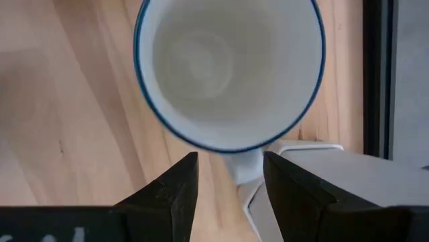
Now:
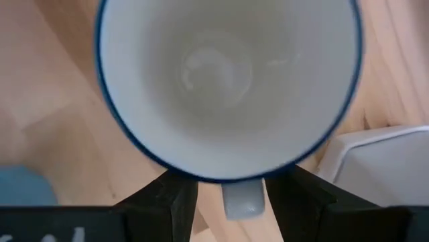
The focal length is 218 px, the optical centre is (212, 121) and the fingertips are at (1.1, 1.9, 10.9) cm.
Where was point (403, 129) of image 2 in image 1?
[324, 143]
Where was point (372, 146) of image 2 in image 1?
[300, 152]
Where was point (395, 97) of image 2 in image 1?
[324, 118]
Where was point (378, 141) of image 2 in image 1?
[306, 149]
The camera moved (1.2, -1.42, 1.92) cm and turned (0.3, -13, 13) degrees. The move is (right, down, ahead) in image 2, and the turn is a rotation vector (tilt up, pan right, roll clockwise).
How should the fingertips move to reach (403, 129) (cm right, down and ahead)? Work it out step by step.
Same point in image 1: (324, 143)
Lens distortion: small
Corrected for the turn = (324, 143) rotated by (-0.3, 13, -13) degrees = (399, 112)
Shift in y = 112 − 129 = -17 px
Pixels from centre = 112 − 121 = -9 px
Depth = (focal length × move down − pixels from centre × move ahead) ÷ shift = (218 × (-1.42) − (-9) × 1.92) ÷ (-17) = (-309.56 − (-17.28)) ÷ (-17) = -292.28 ÷ (-17) = 17.2 cm
Right of the camera ≈ 15.3 cm
Down from the camera ≈ 0.6 cm
From the fingertips = (right, down, depth) − fingertips = (15.3, 0.6, 17.2) − (1.1, 1.9, 10.9) = (14.2, -1.3, 6.3) cm
Between the fingers? no
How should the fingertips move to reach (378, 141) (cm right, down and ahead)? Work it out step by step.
Same point in image 1: (306, 149)
Lens distortion: small
Corrected for the turn = (306, 149) rotated by (-0.3, 13, -13) degrees = (377, 123)
Shift in y = 123 − 141 = -18 px
Pixels from centre = 123 − 121 = 2 px
Depth = (focal length × move down − pixels from centre × move ahead) ÷ shift = (218 × (-1.42) − 2 × 1.92) ÷ (-18) = (-309.56 − 3.84) ÷ (-18) = -313.4 ÷ (-18) = 17.4 cm
Right of the camera ≈ 13.4 cm
Down from the camera ≈ 1.6 cm
From the fingertips = (right, down, depth) − fingertips = (13.4, 1.6, 17.4) − (1.1, 1.9, 10.9) = (12.3, -0.3, 6.5) cm
Between the fingers? no
